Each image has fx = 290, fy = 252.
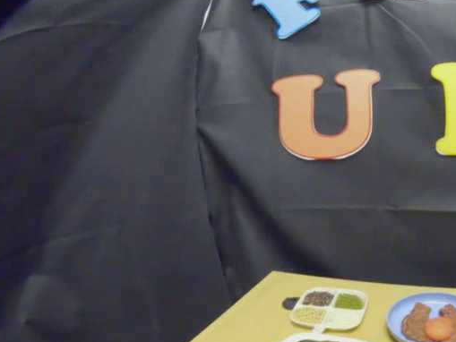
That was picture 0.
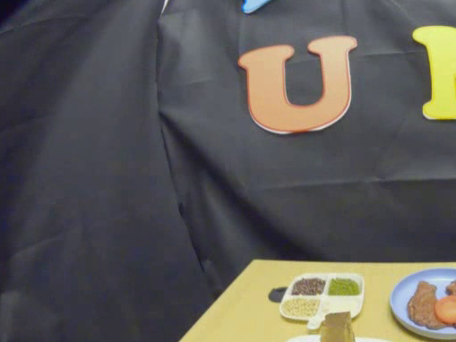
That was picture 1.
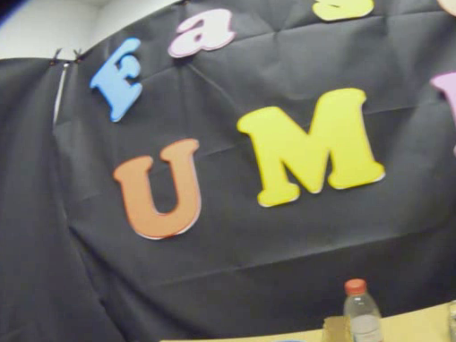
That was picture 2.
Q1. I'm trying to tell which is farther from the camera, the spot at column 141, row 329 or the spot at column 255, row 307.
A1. the spot at column 141, row 329

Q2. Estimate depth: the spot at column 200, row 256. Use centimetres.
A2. 86.5 cm

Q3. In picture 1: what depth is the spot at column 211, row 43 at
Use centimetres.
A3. 83.8 cm

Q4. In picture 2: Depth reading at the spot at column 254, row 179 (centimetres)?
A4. 82.8 cm

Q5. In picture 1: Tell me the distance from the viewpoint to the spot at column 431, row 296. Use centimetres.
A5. 36.4 cm

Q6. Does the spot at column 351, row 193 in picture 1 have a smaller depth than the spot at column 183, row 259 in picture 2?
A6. yes

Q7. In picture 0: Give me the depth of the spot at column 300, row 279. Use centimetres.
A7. 72.4 cm

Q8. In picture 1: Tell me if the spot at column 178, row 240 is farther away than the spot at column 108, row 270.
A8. yes

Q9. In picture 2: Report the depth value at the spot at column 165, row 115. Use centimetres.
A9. 95.1 cm

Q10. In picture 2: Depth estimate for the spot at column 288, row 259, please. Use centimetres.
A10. 76.5 cm

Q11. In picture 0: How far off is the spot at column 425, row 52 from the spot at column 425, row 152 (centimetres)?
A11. 35.1 cm

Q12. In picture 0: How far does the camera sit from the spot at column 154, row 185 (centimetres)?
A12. 87.9 cm

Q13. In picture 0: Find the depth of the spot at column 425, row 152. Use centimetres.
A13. 63.7 cm

